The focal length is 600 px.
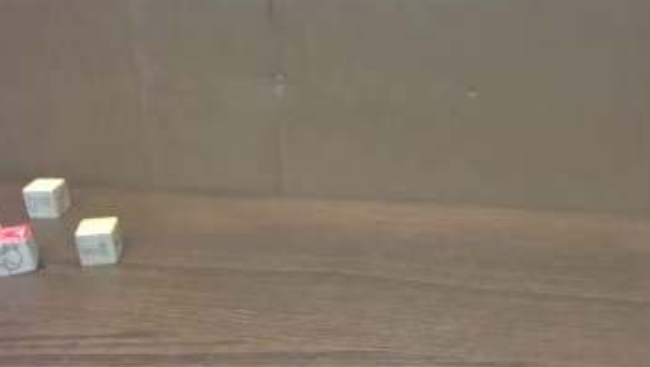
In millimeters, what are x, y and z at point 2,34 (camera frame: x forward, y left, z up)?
(658, 332, 153)

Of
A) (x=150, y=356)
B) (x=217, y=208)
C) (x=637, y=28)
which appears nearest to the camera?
(x=150, y=356)

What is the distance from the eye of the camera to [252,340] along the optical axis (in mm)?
417

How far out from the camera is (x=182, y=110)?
2.112 ft

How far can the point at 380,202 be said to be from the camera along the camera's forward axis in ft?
2.058

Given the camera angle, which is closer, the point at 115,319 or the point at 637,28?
the point at 115,319

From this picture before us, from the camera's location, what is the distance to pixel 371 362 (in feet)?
1.271

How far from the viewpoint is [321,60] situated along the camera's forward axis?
594mm

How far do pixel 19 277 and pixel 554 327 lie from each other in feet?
1.403

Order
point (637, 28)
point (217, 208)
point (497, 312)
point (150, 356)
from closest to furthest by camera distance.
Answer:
point (150, 356) → point (497, 312) → point (637, 28) → point (217, 208)

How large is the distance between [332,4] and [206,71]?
0.476 feet

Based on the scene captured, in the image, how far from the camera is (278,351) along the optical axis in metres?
0.402

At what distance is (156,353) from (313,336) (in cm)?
10.6

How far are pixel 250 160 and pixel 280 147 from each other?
0.037m

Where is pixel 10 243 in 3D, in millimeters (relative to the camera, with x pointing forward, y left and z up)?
(501, 253, -50)

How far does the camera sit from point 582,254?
51.0 centimetres

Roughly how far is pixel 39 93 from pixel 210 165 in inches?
7.81

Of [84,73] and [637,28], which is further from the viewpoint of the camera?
[84,73]

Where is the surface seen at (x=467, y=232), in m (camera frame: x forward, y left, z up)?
(0.556, -0.135, -0.047)

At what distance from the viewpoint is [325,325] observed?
428 mm

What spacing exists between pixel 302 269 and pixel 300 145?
0.555 feet

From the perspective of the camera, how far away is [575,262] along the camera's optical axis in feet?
1.641
